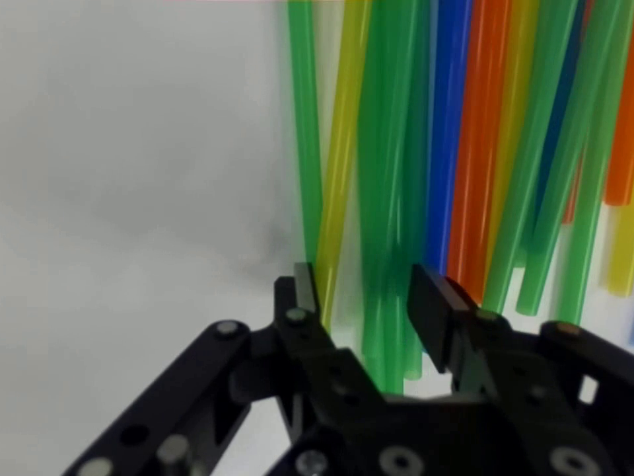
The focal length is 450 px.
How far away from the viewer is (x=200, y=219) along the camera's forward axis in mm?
158

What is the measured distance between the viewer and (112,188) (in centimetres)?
14.8

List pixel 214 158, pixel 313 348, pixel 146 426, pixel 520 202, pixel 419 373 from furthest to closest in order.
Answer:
1. pixel 419 373
2. pixel 520 202
3. pixel 214 158
4. pixel 313 348
5. pixel 146 426

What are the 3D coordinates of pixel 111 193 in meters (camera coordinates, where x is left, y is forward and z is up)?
(0.070, 0.149, 0.015)

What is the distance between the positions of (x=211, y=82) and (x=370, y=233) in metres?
0.078

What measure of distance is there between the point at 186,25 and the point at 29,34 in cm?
4.7

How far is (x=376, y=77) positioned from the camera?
154mm

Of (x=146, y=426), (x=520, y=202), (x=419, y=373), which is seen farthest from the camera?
(x=419, y=373)

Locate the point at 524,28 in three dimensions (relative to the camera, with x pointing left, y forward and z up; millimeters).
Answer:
(-67, 155, 69)

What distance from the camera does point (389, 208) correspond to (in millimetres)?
167

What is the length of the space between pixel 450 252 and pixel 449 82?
0.062 metres

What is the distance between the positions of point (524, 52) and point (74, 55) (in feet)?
0.477

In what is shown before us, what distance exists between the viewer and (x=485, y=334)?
119 millimetres

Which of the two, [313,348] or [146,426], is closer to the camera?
[146,426]

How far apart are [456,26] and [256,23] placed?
64 mm

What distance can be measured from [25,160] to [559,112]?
0.604 ft

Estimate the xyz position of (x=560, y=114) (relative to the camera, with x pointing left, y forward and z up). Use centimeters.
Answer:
(-8.6, 17.0, 4.4)

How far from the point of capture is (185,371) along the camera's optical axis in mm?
99

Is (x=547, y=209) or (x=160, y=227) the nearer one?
(x=160, y=227)

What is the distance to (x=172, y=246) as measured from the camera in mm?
159

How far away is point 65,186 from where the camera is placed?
5.70 inches

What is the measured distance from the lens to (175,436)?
8.1cm

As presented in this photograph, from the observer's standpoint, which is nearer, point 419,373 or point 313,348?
point 313,348
